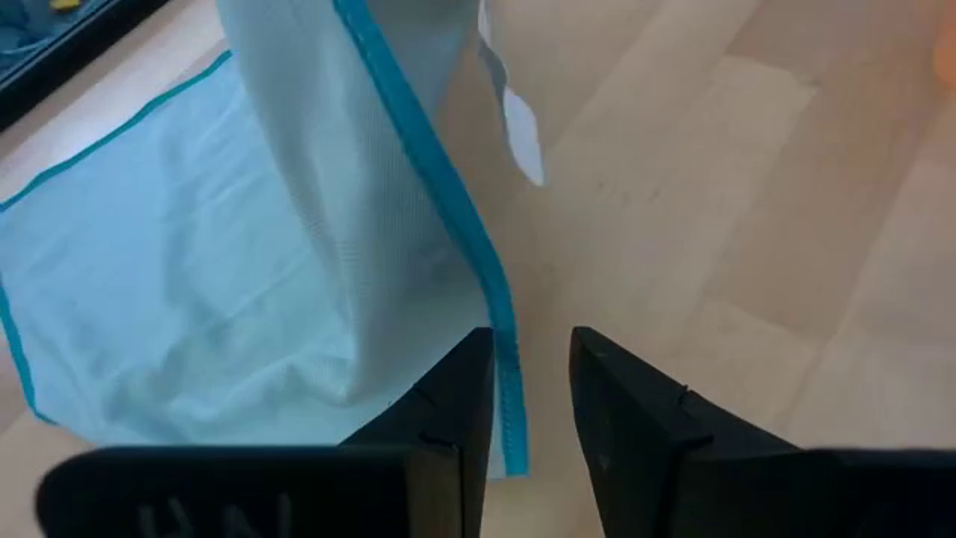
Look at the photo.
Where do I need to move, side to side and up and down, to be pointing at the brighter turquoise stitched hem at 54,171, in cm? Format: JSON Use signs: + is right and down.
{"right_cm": -29.6, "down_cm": -1.1}
